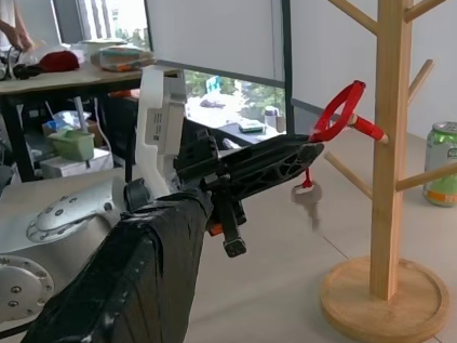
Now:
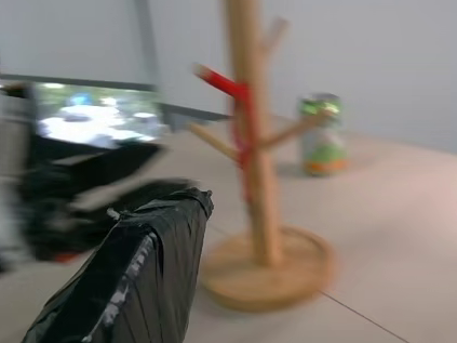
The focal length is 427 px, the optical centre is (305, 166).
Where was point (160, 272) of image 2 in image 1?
on the gripper
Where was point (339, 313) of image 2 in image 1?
out of view
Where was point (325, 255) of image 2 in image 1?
[441, 298]
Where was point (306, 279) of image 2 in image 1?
[420, 321]
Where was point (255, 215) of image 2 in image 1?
[379, 250]
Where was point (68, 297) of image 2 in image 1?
on the gripper
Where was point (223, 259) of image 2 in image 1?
[341, 282]
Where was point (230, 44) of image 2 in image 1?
[379, 89]
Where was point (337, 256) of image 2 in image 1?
[454, 300]
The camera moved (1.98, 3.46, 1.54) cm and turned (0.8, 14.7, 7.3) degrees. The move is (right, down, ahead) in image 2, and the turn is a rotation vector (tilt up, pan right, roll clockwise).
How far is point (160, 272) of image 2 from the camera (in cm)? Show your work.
Match in image 1: it moves with the camera, so can't triangulate
Estimated depth ≈ 7.3 cm
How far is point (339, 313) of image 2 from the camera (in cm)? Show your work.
Match in image 1: out of view, so can't triangulate
Estimated depth ≈ 34.6 cm
